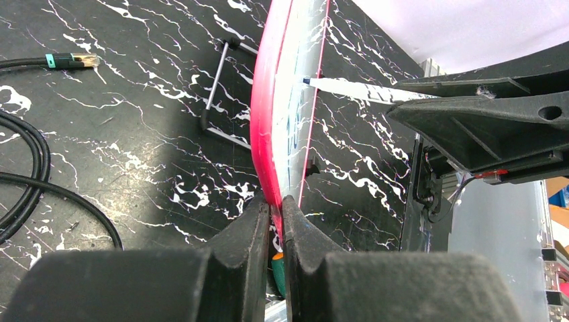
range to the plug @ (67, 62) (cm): 28.2
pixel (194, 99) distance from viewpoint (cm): 35.2
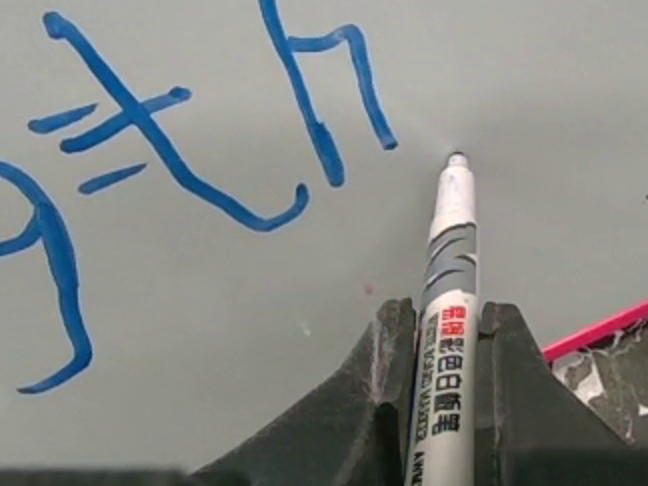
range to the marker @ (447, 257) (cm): 15.5
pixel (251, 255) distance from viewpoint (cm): 19.5
